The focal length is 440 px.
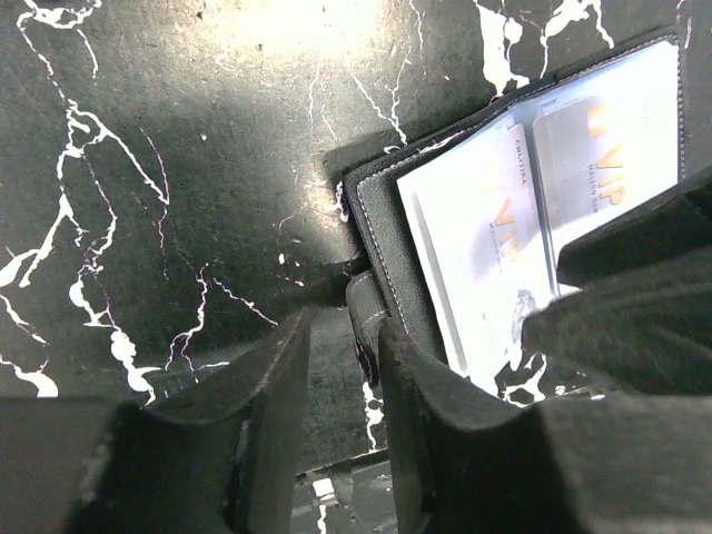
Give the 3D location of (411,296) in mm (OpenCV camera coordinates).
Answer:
(25, 10, 173)

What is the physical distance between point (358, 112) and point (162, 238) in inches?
3.33

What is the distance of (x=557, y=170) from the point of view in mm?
175

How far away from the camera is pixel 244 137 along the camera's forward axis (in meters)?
0.152

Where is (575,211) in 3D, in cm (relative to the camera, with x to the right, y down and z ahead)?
(9.7, -2.5, 18.4)

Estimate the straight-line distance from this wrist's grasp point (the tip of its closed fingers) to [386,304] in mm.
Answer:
34

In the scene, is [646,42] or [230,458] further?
[646,42]

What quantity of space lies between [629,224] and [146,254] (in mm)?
165

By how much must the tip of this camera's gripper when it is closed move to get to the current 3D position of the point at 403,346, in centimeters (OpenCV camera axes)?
(1.6, 0.1, -3.8)

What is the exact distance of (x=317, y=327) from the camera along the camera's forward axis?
18.7 cm

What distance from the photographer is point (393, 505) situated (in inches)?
3.72

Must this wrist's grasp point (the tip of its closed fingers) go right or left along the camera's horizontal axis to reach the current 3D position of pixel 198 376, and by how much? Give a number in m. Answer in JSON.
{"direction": "left", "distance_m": 0.060}

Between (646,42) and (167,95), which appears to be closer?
(167,95)

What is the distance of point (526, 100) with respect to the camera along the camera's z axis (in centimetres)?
16.8

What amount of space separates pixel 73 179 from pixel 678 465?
0.545 ft

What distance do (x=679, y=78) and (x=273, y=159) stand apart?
0.174 m

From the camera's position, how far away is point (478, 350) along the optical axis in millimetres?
188

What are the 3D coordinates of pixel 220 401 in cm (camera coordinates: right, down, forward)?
(-2.2, 2.3, 7.6)

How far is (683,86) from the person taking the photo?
19.2cm

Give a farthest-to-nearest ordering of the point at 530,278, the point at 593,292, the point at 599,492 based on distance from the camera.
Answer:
the point at 530,278 → the point at 593,292 → the point at 599,492

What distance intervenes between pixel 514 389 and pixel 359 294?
0.375 feet

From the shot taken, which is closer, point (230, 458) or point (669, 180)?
point (230, 458)

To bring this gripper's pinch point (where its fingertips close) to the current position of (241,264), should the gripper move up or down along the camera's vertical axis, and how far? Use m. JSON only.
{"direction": "up", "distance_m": 0.021}

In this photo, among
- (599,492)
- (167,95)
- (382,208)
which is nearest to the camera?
(599,492)

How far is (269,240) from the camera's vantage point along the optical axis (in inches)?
6.61

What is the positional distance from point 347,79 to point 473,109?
52mm

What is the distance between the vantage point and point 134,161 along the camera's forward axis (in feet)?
0.479
